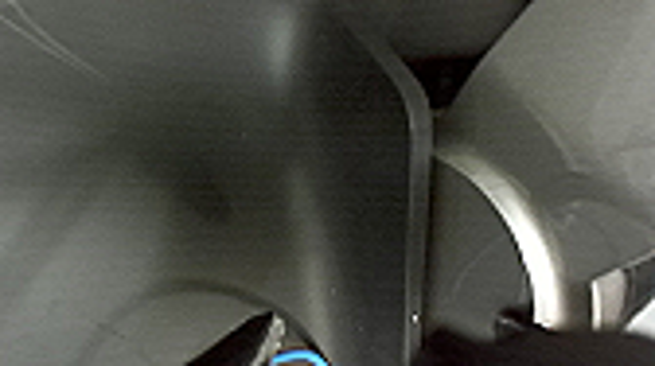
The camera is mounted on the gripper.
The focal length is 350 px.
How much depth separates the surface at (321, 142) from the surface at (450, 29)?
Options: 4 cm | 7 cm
7 cm
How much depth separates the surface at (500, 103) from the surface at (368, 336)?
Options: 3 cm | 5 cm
5 cm
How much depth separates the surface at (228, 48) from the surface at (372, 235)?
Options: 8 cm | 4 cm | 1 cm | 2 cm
2 cm
